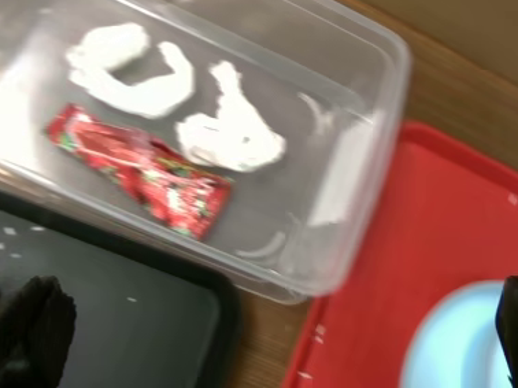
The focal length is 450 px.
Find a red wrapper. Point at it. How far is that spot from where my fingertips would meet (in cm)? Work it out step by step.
Where the fingertips would meet: pixel (280, 300), depth ≈ 9.5 cm
Red wrapper: pixel (182, 194), depth ≈ 32.3 cm
Ahead = object depth - fingertip depth = 32.3 - 9.5 = 22.8 cm
Right of the fingertips ≈ -7.3 cm
Down from the fingertips ≈ 0.3 cm
Distance = √(ahead² + right² + down²) = √(22.8² + (-7.3)² + 0.3²) = 23.9 cm
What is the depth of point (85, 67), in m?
0.323
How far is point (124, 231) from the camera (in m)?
0.320
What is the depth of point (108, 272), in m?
0.308
